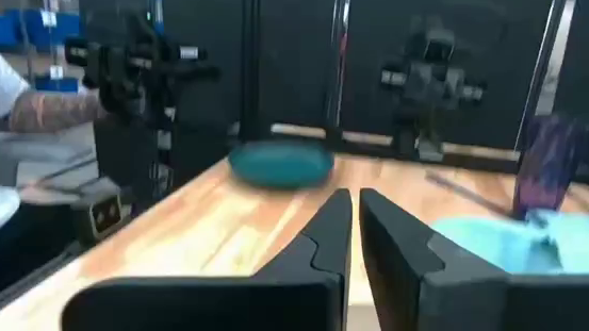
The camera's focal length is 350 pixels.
fingertips to the light blue napkin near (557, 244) = 40.6 centimetres
